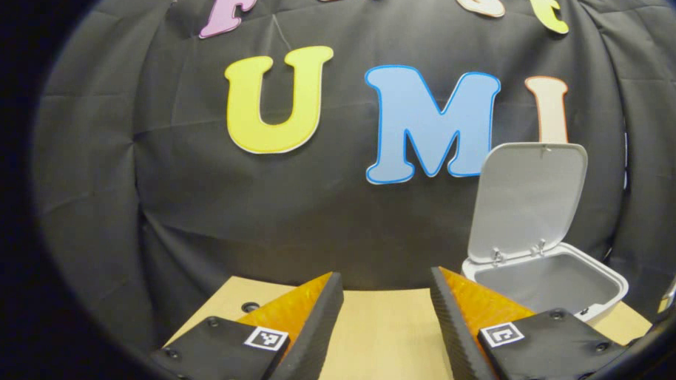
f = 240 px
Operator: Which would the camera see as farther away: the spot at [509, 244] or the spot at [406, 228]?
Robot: the spot at [406, 228]
